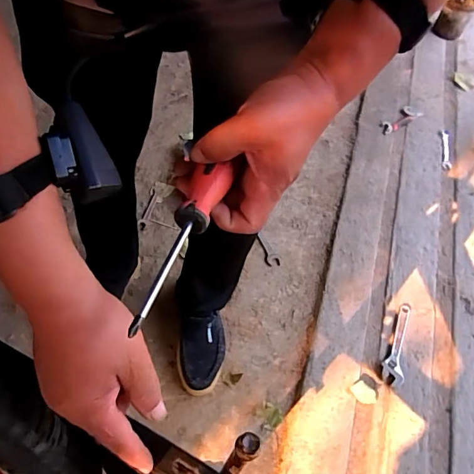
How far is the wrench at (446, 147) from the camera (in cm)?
133.8
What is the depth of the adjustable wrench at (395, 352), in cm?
96.6
